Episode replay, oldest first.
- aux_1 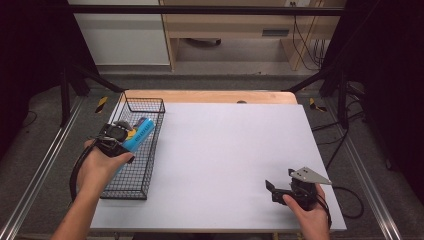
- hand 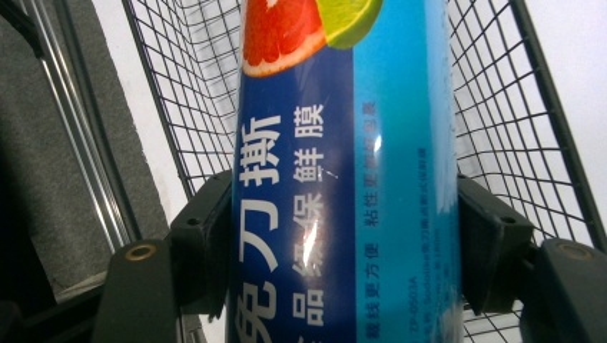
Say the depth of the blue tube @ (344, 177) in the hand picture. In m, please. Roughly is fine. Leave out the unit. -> 0.06
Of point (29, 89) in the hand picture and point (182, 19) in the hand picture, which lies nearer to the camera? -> point (182, 19) in the hand picture
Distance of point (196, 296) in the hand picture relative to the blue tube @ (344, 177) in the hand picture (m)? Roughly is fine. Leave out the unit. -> 0.05
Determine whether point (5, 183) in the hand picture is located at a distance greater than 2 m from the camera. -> No
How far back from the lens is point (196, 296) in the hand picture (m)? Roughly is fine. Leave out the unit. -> 0.07
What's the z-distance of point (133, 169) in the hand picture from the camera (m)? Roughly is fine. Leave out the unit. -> 1.02
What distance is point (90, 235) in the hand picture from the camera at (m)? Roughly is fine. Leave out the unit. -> 1.11
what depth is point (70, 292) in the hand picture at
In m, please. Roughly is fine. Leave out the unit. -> 1.13
